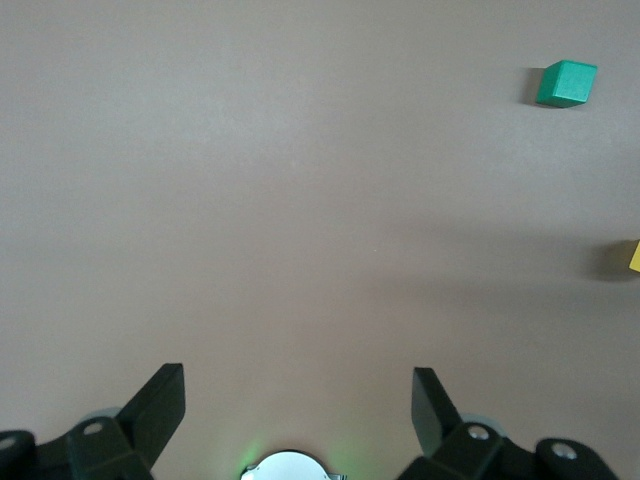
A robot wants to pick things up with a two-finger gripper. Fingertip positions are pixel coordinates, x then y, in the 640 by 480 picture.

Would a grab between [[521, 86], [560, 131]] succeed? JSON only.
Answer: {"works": false, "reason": "slips"}

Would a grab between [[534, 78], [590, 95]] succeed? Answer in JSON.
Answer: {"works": true}

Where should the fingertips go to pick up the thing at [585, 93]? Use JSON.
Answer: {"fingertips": [[540, 65], [583, 107]]}

